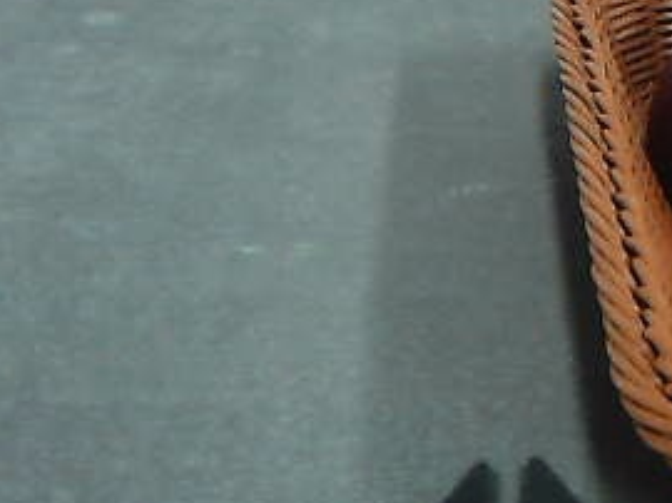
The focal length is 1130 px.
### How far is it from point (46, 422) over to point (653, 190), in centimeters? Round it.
19

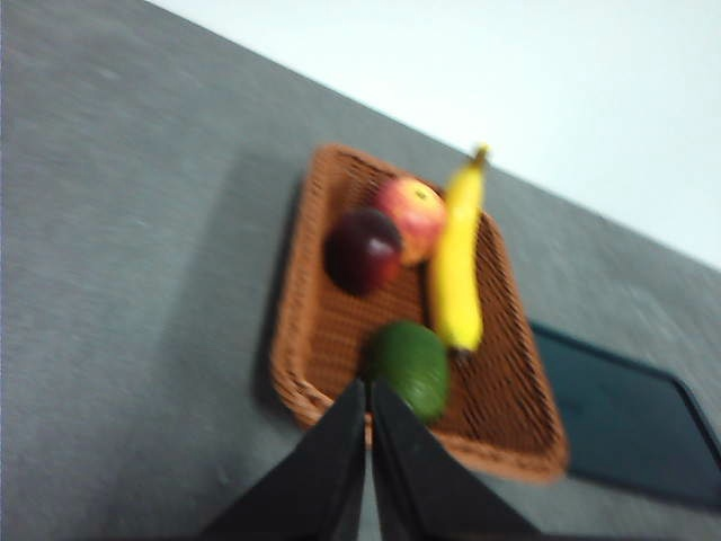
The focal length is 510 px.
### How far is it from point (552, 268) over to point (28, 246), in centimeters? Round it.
54

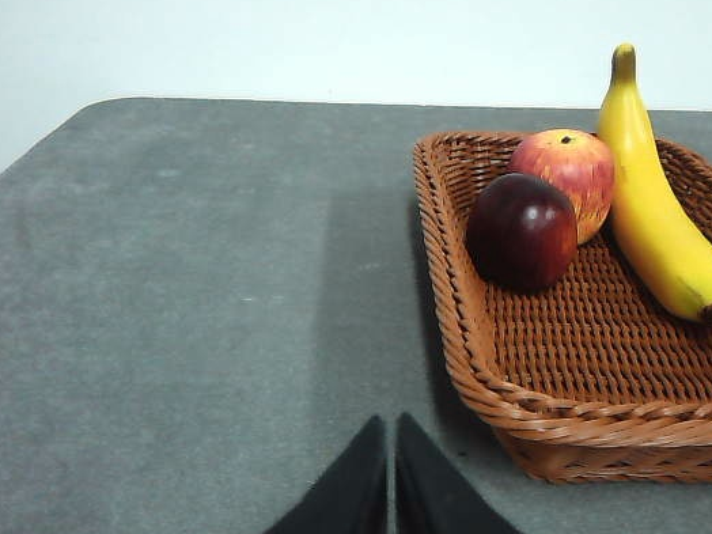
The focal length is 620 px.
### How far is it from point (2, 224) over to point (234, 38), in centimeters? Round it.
32

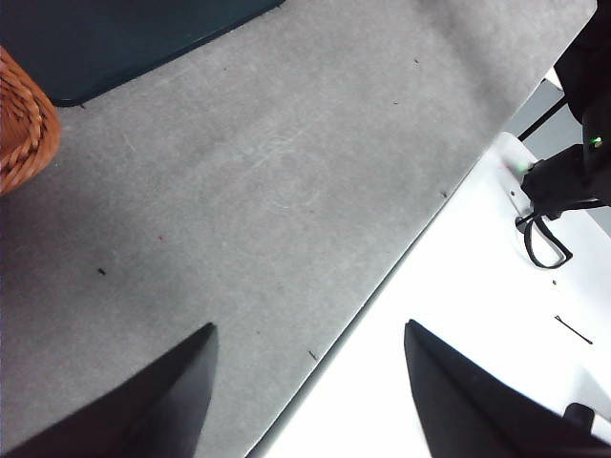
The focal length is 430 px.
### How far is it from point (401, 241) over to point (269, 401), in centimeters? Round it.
18

